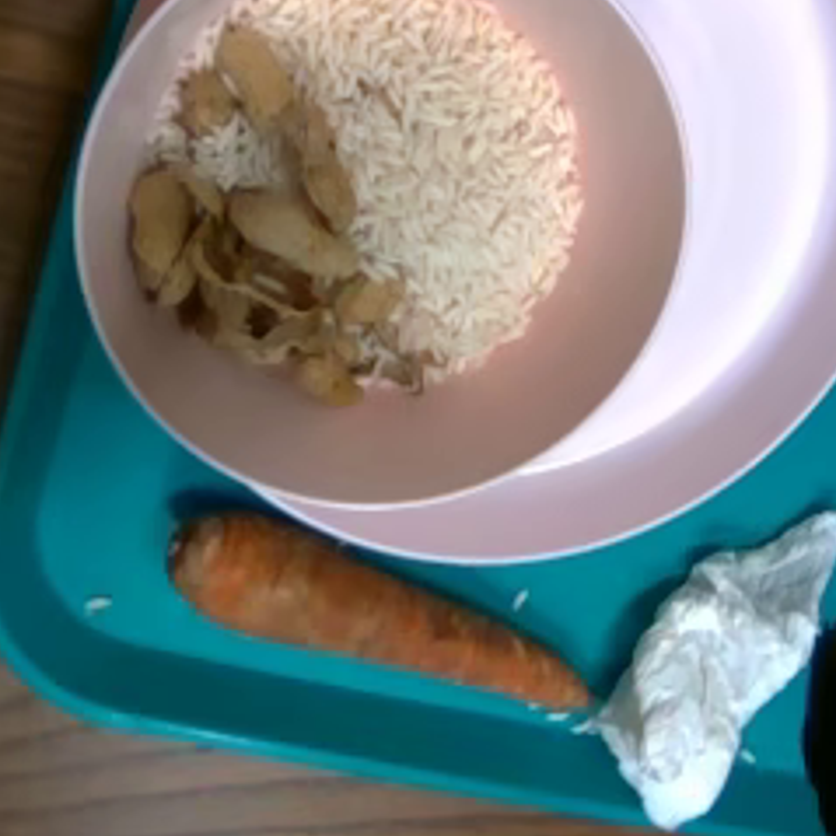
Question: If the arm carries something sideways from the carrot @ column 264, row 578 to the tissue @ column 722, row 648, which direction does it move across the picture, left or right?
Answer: right

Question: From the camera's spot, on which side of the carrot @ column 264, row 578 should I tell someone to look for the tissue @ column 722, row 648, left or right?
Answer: right

